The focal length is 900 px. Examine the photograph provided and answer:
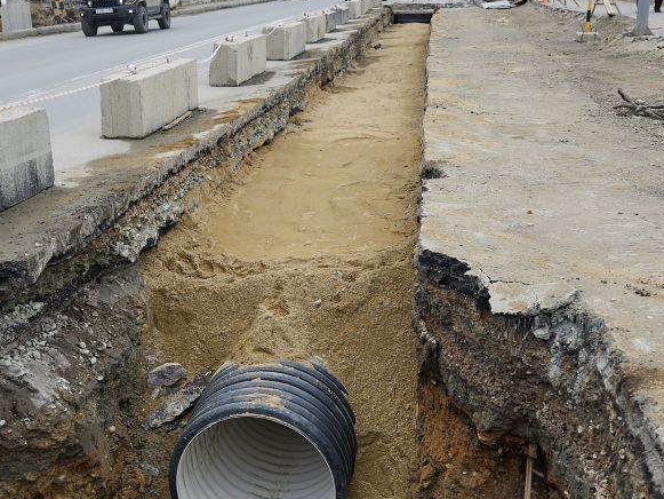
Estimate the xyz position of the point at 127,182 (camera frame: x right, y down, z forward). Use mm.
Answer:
(-1471, -474, 6488)

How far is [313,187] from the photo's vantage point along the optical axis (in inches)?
349

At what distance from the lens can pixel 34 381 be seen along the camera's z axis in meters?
4.88

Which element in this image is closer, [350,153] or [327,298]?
[327,298]

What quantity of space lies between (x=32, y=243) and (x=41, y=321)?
464mm

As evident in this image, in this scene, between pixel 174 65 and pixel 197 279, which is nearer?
pixel 197 279

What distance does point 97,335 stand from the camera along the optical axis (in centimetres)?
560

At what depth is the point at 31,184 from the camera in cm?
608

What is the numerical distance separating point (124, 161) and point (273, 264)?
1.55 metres

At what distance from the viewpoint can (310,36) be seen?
17913 millimetres

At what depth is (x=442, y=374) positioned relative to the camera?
5.16 metres

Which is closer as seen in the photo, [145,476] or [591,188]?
[145,476]

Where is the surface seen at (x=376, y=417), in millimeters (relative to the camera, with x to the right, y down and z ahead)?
(288, 1086, 5765)

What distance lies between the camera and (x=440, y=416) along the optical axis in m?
5.24

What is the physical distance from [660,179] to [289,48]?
8.92 m

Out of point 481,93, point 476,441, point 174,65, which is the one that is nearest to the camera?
point 476,441

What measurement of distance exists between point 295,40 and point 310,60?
2.47ft

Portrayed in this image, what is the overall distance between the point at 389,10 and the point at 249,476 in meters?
27.9

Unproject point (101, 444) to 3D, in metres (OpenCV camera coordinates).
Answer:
(-1.38, 1.16, 5.26)

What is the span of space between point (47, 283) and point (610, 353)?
127 inches

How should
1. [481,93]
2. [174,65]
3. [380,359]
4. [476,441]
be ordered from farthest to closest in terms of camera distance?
[481,93] → [174,65] → [380,359] → [476,441]

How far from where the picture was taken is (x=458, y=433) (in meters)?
4.99

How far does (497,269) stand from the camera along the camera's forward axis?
193 inches
